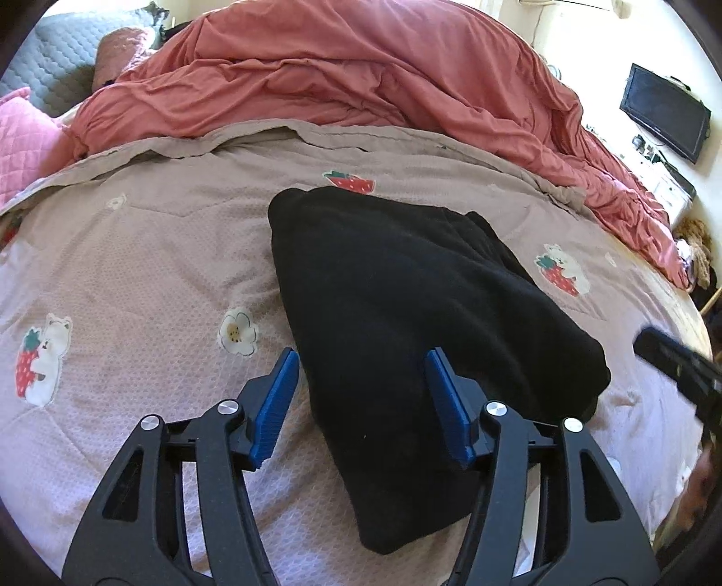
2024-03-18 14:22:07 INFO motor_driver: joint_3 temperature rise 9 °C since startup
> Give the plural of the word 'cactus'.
Cacti (or cactuses).
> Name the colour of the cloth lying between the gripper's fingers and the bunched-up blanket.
Black.
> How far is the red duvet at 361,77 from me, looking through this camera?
That's 15.9 in.
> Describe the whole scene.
A black piece of cloth, possibly a garment, lies on a pale bed sheet printed with strawberries and white cartoon animals. A bunched-up coral-red blanket and some pillows are behind it, and a dark screen is mounted on the wall at the right. Black gripper fingers with blue pads reach in from the bottom of the view.
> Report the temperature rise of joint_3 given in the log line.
9 °C
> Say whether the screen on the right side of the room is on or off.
It looks off.
